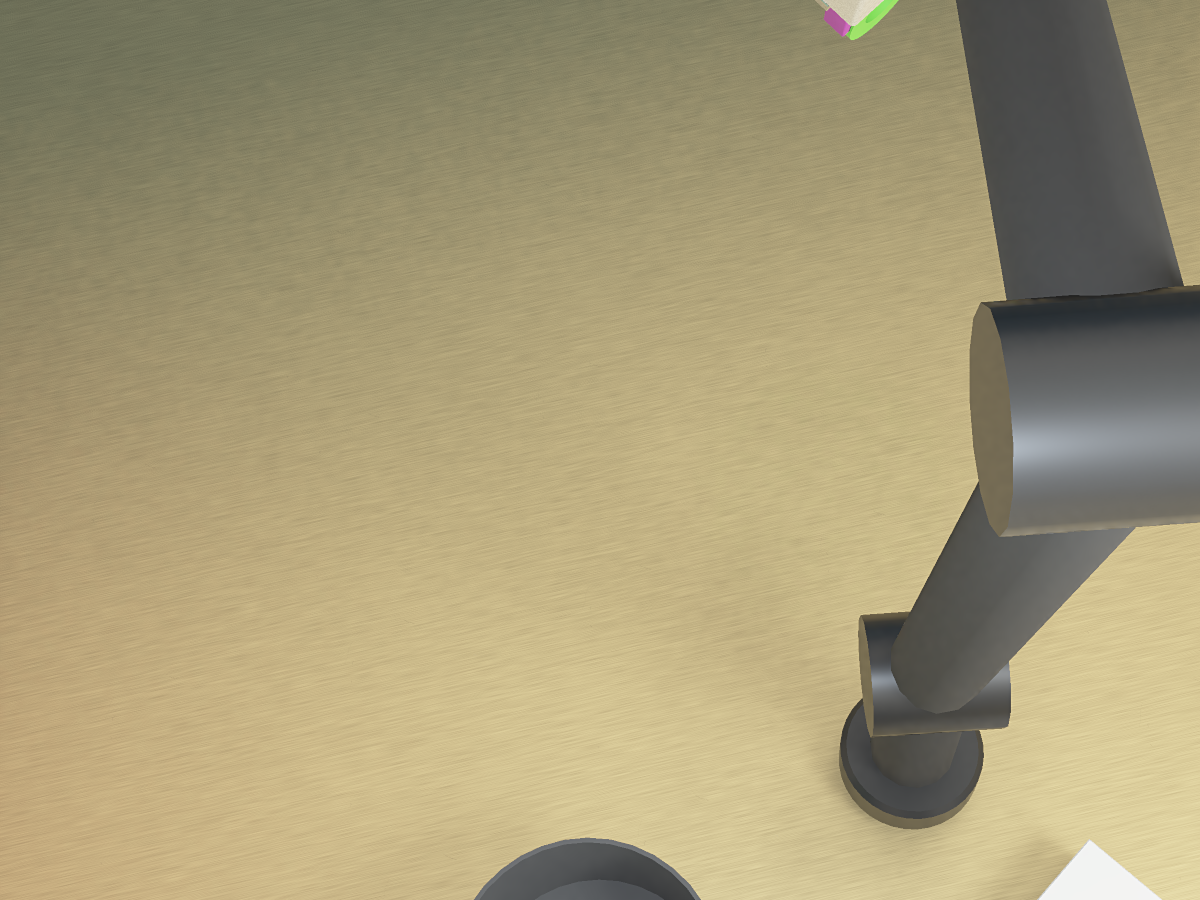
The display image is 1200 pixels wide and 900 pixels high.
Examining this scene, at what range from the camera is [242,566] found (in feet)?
4.256

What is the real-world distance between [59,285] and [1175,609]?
92.1 cm

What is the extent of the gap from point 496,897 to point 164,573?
1.259 ft

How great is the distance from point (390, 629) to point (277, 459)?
174 millimetres

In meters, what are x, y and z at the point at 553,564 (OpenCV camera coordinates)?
(-0.035, 0.085, 1.277)

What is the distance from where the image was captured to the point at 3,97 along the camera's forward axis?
152.8 centimetres

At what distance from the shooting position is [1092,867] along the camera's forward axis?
3.593ft

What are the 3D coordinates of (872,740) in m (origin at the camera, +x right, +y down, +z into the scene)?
(0.182, 0.194, 1.142)

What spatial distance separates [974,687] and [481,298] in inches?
24.33

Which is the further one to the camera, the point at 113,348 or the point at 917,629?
the point at 113,348

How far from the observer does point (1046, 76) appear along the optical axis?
60.1 centimetres

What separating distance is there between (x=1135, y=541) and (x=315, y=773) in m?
0.615

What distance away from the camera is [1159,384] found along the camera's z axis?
1.626 ft

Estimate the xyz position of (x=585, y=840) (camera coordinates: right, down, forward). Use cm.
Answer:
(-0.9, 24.7, 108.4)

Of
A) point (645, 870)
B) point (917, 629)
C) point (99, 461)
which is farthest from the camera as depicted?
point (99, 461)

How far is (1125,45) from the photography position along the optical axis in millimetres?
1451

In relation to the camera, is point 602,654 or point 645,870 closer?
point 645,870

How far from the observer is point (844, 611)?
124.1 cm

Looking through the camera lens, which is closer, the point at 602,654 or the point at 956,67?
the point at 602,654

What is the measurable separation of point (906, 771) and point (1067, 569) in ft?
1.702

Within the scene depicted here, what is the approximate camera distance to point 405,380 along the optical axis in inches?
53.54

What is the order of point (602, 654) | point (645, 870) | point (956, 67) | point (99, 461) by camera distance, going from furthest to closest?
point (956, 67)
point (99, 461)
point (602, 654)
point (645, 870)

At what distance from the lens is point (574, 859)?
1.116 metres
